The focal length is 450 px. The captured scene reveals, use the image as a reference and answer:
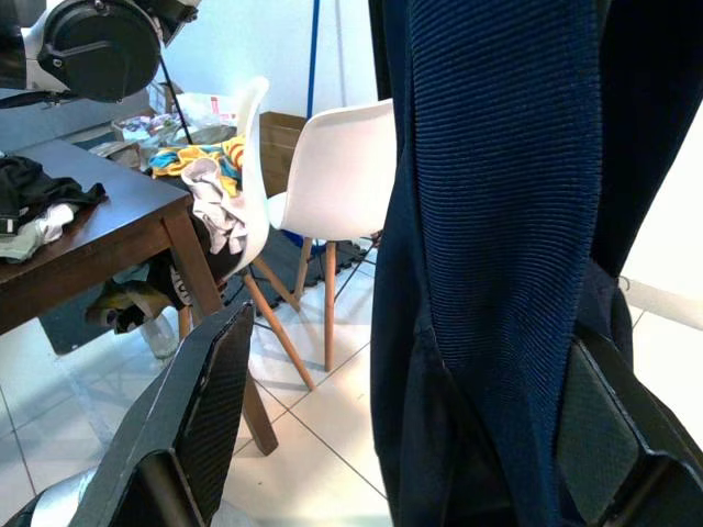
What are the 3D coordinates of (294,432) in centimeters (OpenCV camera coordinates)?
(-13.7, 41.5, 103.4)

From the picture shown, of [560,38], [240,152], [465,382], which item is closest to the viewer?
[560,38]

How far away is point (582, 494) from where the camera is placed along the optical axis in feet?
0.258

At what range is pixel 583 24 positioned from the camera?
2.61 inches

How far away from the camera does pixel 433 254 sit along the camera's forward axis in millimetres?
95

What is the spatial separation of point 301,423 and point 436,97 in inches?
42.10

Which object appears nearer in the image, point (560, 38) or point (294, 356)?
point (560, 38)

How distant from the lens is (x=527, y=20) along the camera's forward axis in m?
0.069

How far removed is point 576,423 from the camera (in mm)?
82

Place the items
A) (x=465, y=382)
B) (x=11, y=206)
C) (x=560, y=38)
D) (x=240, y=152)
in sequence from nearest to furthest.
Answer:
(x=560, y=38), (x=465, y=382), (x=11, y=206), (x=240, y=152)

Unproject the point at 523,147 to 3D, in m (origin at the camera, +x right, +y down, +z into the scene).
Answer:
(0.030, -0.019, 0.076)

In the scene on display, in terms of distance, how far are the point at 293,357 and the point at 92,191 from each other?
0.575 metres

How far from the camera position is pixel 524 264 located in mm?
86

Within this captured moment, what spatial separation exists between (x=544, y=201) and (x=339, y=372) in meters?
1.115

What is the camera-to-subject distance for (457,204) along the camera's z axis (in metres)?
0.086

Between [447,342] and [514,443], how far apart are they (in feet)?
0.096

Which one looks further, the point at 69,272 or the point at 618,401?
the point at 69,272

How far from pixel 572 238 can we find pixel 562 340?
2.0 cm

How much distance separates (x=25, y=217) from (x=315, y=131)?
1.671ft

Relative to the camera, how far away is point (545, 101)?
7.2cm

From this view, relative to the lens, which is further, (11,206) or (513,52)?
(11,206)

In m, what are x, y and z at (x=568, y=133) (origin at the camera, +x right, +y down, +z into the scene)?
(0.035, -0.020, 0.072)

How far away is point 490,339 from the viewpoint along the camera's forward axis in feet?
0.330
